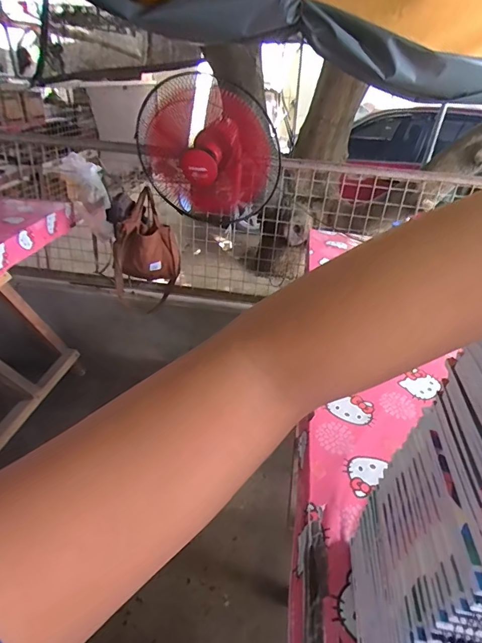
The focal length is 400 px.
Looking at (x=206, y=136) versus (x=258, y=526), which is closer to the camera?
(x=206, y=136)

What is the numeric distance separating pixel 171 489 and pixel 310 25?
1580 mm

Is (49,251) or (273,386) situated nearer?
(273,386)

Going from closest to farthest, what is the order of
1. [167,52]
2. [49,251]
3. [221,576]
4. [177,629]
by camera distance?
[177,629] < [221,576] < [49,251] < [167,52]

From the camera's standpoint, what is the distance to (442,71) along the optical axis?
1.393 meters

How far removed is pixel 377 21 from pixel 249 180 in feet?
2.294

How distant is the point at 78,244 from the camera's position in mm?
1786

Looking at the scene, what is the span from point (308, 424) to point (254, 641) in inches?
32.71

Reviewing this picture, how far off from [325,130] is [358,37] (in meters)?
1.305

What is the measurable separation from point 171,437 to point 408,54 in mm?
1658

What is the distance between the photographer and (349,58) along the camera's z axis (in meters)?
1.380

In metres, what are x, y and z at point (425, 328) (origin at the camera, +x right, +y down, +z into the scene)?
(0.081, 0.003, 0.175)

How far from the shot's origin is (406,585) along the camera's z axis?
0.322 meters

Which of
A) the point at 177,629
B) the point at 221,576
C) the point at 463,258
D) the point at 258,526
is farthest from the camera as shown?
the point at 258,526

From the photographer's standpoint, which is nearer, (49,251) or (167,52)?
(49,251)

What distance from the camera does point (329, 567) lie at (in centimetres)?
46.7

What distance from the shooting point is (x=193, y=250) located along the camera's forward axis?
170.8 centimetres

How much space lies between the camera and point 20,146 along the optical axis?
7.542 ft

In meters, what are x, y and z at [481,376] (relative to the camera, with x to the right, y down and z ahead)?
(0.179, 0.041, 0.296)

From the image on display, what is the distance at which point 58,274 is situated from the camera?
5.843 feet

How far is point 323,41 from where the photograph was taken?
4.438ft

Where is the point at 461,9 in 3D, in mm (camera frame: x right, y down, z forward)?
(759, -1076, 1372)

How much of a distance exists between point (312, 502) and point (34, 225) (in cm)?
135.4
